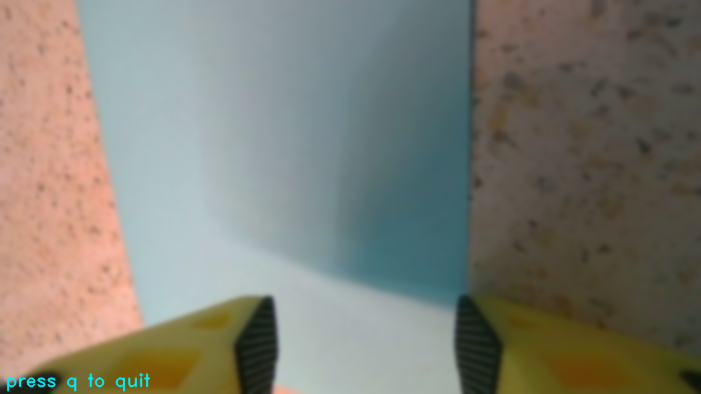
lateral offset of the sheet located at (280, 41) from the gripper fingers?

Left: 17 millimetres

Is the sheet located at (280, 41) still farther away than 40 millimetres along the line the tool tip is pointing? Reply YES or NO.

NO

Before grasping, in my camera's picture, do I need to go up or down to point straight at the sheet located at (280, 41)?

Up

